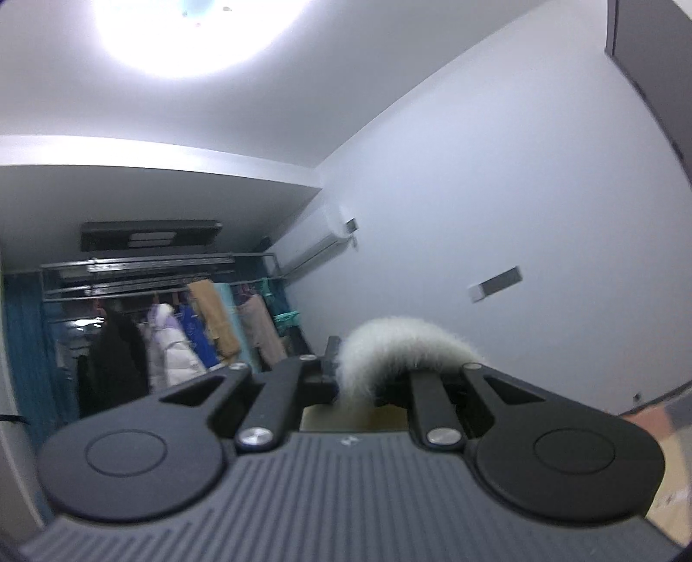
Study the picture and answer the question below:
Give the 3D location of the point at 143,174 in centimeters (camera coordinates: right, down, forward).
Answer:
(-119.6, -52.5, 152.4)

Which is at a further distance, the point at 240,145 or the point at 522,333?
the point at 240,145

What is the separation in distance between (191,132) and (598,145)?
2.386m

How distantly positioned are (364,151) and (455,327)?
140.6 cm

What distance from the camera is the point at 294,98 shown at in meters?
1.775

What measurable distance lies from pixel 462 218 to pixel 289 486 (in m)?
1.985

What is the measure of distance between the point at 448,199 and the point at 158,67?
6.009ft

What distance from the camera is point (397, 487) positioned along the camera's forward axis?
4.3 cm

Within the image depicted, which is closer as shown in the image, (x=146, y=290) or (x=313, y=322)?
(x=146, y=290)

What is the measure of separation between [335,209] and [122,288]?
1.668m

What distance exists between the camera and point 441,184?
1.939 meters

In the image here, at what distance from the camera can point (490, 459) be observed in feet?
0.151

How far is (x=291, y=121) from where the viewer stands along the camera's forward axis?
195.7cm

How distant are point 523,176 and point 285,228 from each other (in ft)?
6.582

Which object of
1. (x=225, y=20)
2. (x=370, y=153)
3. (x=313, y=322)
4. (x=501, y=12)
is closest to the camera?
(x=225, y=20)

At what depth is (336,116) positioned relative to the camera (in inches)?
81.44

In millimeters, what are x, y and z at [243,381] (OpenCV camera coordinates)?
(-29, 31, 79)

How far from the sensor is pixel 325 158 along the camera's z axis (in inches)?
98.78

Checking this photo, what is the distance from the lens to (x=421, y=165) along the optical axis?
2.012 m

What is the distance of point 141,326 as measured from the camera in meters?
1.643

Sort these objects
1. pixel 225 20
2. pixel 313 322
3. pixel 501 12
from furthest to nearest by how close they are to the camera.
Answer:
pixel 313 322
pixel 501 12
pixel 225 20

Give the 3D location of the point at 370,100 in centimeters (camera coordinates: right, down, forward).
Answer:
(13.7, -114.8, 201.6)
